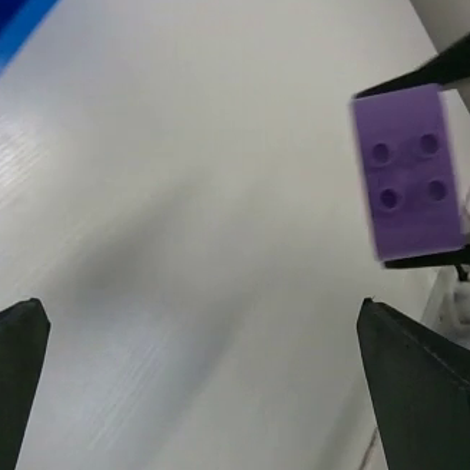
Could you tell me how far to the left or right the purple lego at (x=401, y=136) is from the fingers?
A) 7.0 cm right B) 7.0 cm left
A) 7.0 cm right
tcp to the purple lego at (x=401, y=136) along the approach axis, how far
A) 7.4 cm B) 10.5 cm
A) 7.4 cm
